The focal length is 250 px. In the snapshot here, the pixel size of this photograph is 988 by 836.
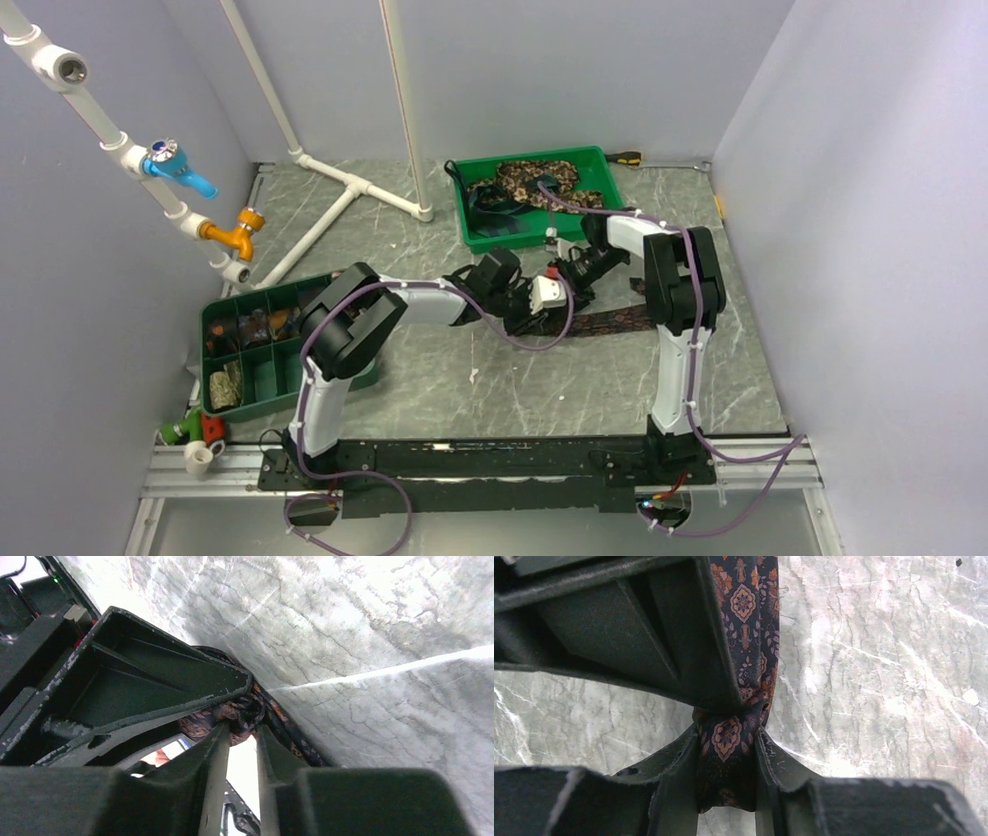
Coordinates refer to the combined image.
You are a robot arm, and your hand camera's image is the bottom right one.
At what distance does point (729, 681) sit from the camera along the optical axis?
0.333 ft

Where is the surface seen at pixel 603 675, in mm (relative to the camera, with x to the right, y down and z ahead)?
(-47, -8, 86)

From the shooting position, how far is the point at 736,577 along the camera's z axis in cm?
14.1

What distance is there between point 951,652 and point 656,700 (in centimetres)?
19.1

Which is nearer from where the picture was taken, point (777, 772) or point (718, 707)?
point (777, 772)

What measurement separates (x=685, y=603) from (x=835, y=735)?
0.401 ft

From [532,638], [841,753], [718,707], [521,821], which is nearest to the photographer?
[521,821]

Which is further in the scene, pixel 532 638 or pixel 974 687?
pixel 974 687

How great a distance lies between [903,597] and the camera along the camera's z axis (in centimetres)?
16.3

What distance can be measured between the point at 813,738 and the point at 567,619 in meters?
0.14

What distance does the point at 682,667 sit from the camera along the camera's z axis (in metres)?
0.09

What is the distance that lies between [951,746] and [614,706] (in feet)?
0.69

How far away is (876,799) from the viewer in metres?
0.03

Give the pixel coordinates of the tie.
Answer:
(744, 603)

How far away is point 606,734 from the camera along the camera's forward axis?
0.505 feet

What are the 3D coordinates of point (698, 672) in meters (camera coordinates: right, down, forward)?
(-0.015, -0.009, 0.095)

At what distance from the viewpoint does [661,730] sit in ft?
0.51

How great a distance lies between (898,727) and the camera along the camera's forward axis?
0.16 m
